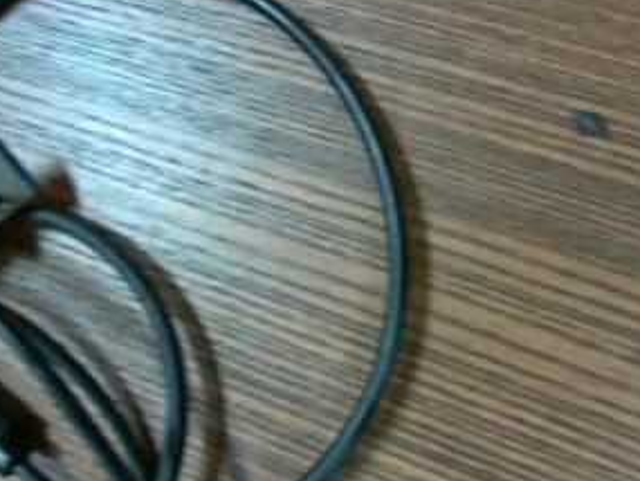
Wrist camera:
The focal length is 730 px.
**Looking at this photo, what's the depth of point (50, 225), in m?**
0.14

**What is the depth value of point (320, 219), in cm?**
13

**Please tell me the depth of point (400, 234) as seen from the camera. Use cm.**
12

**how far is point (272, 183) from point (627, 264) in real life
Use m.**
0.06

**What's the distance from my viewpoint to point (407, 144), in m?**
0.13

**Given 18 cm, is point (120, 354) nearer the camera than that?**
Yes

